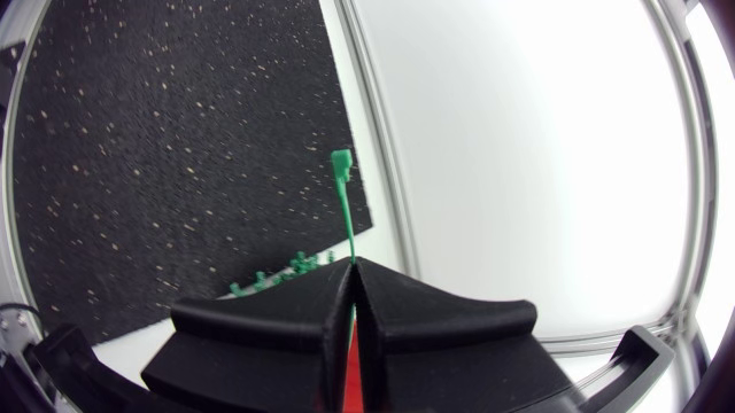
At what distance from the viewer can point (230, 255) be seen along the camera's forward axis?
0.991 ft

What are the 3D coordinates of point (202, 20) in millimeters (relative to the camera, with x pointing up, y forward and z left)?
(270, 286, 239)

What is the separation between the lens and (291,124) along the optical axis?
408mm

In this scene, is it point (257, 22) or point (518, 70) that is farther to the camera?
point (518, 70)

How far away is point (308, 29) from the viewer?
0.463 meters

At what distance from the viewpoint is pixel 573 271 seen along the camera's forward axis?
39.4 centimetres

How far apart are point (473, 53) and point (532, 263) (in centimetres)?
46.4

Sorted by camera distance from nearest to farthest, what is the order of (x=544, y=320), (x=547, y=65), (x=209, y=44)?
(x=209, y=44), (x=547, y=65), (x=544, y=320)

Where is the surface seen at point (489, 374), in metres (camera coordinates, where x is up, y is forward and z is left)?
(-0.029, 0.030, -0.021)

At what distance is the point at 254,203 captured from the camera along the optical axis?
1.121 feet

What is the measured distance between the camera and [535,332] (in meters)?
0.455

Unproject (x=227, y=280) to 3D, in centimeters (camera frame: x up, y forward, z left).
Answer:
(-11.2, 29.3, 16.5)

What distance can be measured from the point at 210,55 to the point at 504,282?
2.337 feet

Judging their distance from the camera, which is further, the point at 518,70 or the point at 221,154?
the point at 518,70

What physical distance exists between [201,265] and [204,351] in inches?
11.58

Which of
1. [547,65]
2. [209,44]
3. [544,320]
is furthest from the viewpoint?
[544,320]

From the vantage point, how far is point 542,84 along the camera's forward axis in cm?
37.9

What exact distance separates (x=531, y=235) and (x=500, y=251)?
0.080 m

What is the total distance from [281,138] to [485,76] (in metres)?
0.414

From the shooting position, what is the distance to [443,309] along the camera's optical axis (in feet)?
0.148

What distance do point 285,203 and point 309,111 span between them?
0.172 meters

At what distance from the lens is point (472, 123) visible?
19.38 inches

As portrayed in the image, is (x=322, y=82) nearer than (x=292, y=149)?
No
